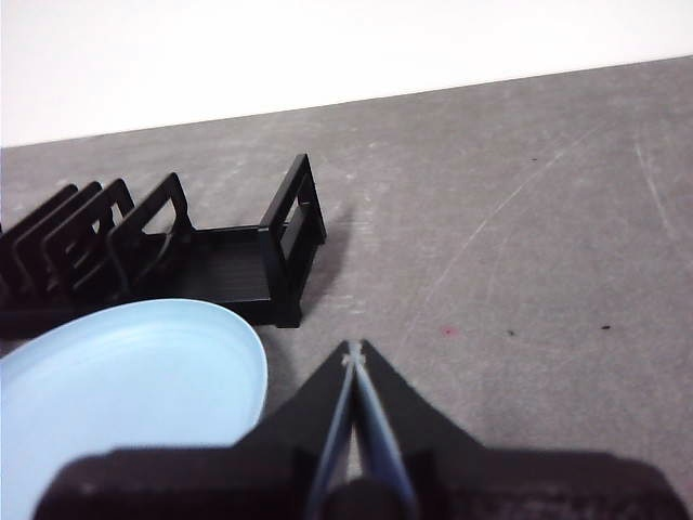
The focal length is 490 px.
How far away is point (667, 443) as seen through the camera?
22.3 cm

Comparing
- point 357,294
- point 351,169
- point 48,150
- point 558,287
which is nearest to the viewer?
point 558,287

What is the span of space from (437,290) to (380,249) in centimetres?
7.4

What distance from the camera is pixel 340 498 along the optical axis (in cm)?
7.7

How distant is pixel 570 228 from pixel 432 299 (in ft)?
0.429

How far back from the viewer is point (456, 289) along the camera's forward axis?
338 mm

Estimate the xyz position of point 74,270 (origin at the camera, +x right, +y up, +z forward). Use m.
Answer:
(-0.207, -0.009, 0.361)

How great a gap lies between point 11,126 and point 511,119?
829mm

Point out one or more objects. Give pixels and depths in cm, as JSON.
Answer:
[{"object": "blue plate", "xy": [120, 384], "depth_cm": 31.6}]

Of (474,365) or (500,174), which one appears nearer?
(474,365)

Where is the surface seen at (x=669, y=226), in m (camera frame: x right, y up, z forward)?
(0.229, 0.023, 0.357)

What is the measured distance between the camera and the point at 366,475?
108 mm

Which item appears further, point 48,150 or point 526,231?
point 48,150

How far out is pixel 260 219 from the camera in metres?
0.481

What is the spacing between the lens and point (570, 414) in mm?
244

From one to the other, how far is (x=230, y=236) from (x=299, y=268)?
9.6 cm

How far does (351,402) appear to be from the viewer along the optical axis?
0.371 ft

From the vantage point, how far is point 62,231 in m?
0.344
